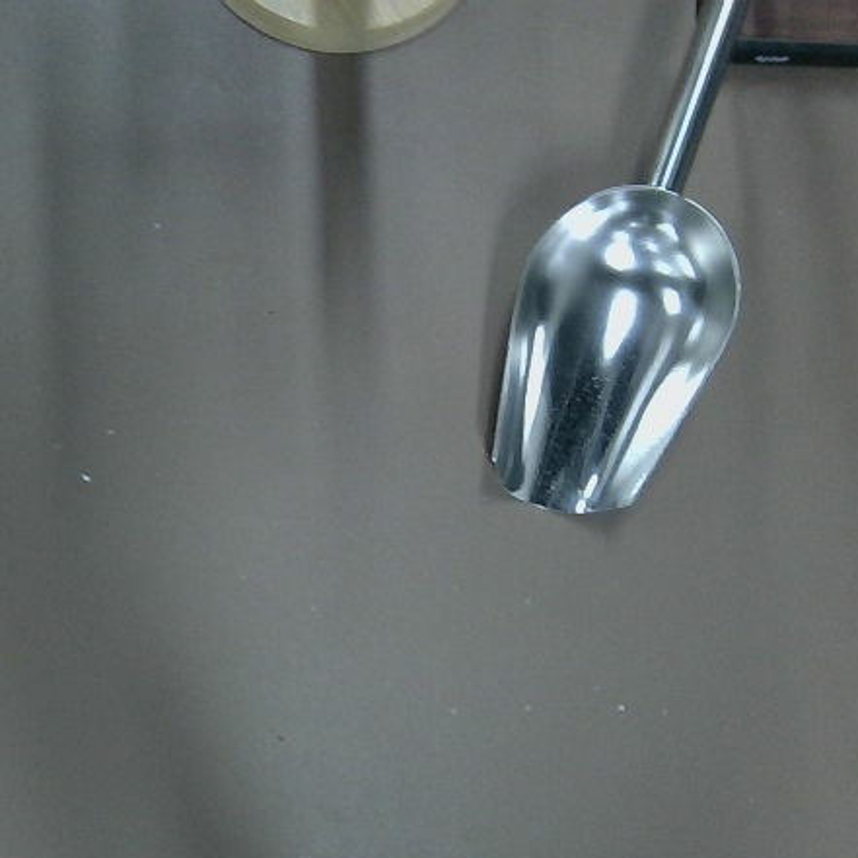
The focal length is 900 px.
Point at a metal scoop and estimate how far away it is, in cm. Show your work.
Location: (629, 290)
Endpoints: (555, 223), (737, 284)
Size in the image = sqrt((737 - 555)^2 + (284 - 223)^2) = 192 px
Actual size: about 8.6 cm
Depth = focal length * actual size / size in the image = 900 * 8.6 / 192 = 40.3 cm
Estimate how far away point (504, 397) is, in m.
0.400
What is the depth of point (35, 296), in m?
0.400
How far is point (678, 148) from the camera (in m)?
0.392
